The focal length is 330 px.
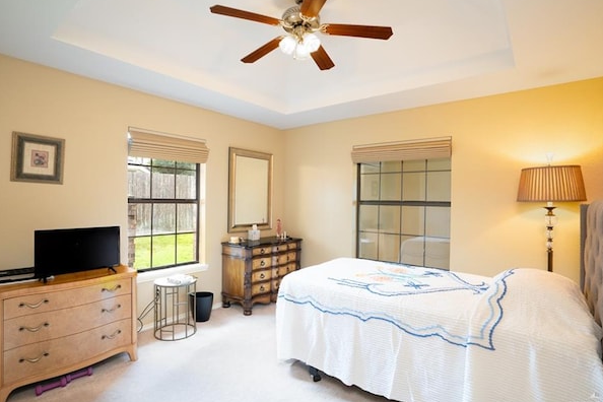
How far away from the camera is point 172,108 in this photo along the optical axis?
359cm

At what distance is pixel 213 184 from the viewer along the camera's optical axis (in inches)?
158

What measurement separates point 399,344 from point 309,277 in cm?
87

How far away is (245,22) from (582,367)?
122 inches

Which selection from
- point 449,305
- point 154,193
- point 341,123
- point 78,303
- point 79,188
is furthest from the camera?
point 341,123

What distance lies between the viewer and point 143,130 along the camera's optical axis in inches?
132

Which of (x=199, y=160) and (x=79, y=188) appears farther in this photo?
(x=199, y=160)

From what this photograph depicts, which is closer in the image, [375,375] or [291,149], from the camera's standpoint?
[375,375]

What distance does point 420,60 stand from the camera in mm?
2966

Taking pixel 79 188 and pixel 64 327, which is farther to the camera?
pixel 79 188

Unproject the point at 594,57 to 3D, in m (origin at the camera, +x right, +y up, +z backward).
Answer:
(2.21, 1.08, -2.45)

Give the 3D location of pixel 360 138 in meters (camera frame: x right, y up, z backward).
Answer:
(0.76, 0.80, -4.18)

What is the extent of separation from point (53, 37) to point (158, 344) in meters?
2.66

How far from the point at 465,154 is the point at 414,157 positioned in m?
0.52

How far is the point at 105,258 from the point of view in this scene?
2788mm

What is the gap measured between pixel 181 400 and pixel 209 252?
1.93 meters

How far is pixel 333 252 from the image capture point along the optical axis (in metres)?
4.44

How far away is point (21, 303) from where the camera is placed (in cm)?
222

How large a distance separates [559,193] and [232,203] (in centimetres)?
337

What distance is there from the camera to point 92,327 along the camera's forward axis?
2.54 meters

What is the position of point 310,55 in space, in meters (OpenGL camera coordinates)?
(0.06, 1.07, -2.38)

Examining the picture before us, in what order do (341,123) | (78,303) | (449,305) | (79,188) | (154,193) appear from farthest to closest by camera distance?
(341,123), (154,193), (79,188), (78,303), (449,305)

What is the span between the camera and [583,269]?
7.86 feet
